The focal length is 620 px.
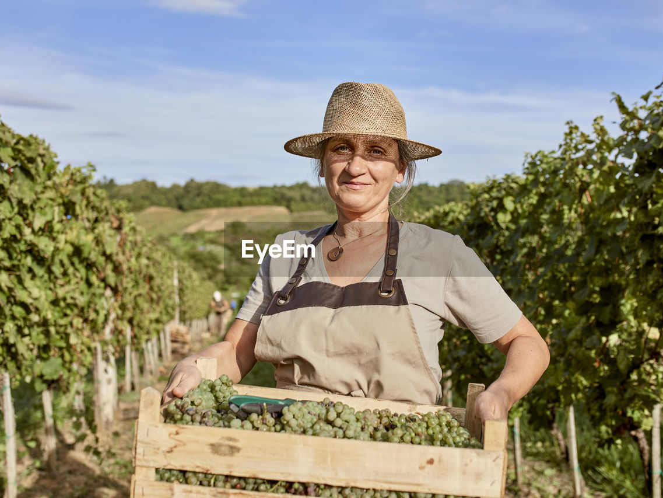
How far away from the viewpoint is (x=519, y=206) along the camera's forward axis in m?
5.91

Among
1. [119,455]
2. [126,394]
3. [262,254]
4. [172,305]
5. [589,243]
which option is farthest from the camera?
[172,305]

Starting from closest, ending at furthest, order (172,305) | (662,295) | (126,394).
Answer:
(662,295), (126,394), (172,305)

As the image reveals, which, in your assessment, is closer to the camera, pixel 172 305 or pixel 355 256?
pixel 355 256

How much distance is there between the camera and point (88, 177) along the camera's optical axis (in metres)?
6.62

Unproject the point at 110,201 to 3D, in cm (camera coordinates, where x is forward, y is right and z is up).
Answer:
(865, -306, 66)

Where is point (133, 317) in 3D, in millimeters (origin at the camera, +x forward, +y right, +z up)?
(10586, -3356, -1165)

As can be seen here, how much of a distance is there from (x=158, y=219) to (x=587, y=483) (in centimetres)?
7354

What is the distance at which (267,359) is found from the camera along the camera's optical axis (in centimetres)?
215

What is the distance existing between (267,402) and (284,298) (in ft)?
1.50

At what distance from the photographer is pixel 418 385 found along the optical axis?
1.99m

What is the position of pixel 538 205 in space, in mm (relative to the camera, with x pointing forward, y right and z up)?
(4868, 1619, 337)

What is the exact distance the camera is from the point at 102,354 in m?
7.89

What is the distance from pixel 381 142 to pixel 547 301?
311cm

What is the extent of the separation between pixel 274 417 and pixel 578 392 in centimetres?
367

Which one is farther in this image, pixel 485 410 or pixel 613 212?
pixel 613 212

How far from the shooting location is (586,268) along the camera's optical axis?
13.4 ft

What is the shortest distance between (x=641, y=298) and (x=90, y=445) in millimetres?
5936

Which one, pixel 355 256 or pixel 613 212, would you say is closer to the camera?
pixel 355 256

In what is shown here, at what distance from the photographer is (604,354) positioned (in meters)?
4.15

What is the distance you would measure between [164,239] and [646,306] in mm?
63066

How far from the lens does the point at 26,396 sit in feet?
28.7

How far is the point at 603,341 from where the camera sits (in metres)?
4.64
